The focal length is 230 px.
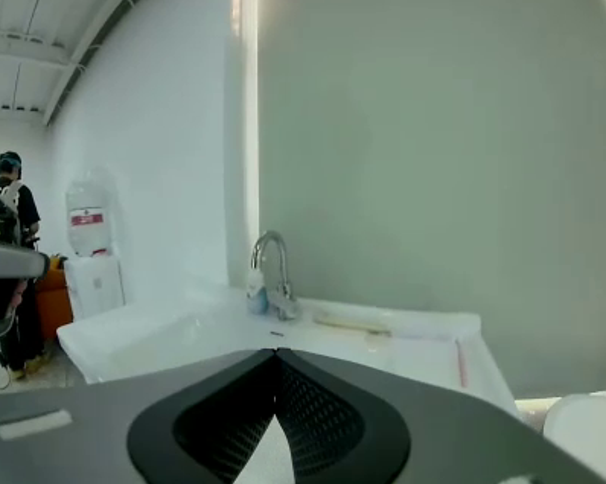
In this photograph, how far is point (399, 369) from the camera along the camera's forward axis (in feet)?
1.43

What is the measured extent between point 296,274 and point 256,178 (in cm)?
40.4

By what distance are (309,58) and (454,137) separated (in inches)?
22.46

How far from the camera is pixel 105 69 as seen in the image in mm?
1128

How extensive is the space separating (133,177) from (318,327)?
1.17 meters

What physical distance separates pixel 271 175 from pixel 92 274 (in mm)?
1222

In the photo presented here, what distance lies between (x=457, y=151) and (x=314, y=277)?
611 mm

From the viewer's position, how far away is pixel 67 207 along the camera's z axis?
3.195ft

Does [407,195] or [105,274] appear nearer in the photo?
[407,195]

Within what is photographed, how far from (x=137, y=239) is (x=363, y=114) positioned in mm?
1193

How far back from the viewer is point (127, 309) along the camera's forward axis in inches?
24.24

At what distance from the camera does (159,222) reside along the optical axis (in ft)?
3.04

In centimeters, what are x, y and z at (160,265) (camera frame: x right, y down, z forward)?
(-67.0, 11.4, 96.4)

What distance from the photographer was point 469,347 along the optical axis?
0.45m

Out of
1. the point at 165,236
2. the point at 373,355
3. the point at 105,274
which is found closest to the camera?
the point at 373,355

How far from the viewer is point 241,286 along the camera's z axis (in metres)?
0.85

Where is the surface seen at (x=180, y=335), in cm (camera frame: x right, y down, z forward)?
(-35.1, 27.5, 58.4)

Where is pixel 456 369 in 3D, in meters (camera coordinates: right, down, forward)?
(0.327, 0.266, 0.410)

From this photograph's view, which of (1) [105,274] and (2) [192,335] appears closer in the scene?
(2) [192,335]

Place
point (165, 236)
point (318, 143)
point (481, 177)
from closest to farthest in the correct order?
point (481, 177) < point (318, 143) < point (165, 236)

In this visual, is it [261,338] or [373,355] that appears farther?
[261,338]

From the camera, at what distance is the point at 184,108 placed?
2.571 feet

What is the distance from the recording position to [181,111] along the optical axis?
791 mm
